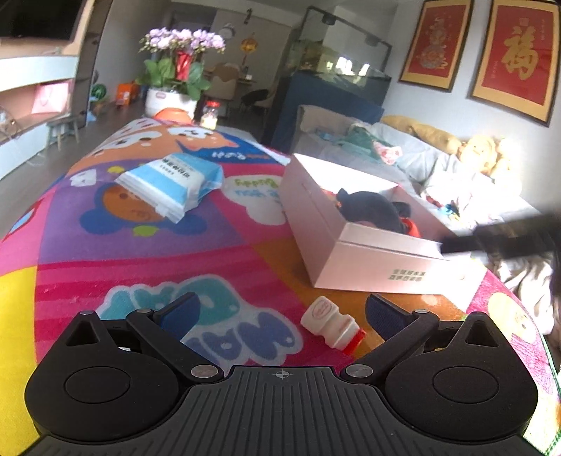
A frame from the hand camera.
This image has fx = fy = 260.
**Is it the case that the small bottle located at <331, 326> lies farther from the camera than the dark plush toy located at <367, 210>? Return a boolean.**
false

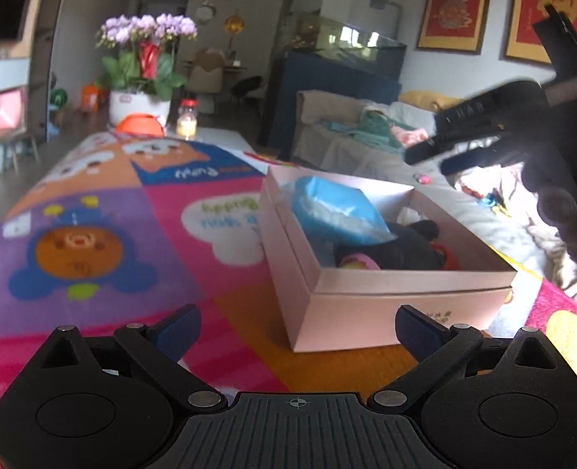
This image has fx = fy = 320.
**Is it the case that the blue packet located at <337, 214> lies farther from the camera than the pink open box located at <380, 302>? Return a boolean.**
true

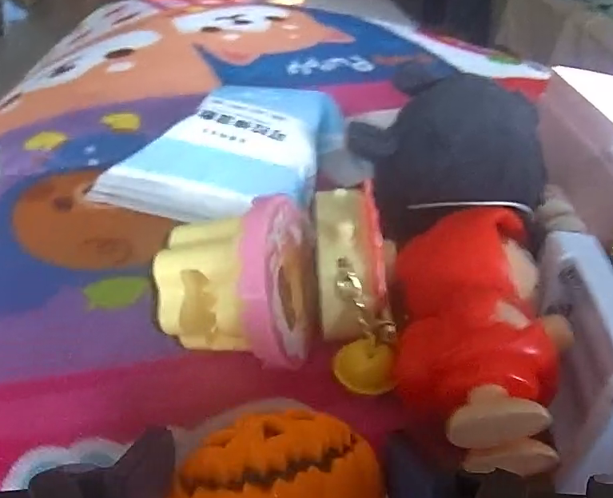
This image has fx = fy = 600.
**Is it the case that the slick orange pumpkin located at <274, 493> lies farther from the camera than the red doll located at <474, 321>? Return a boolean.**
false

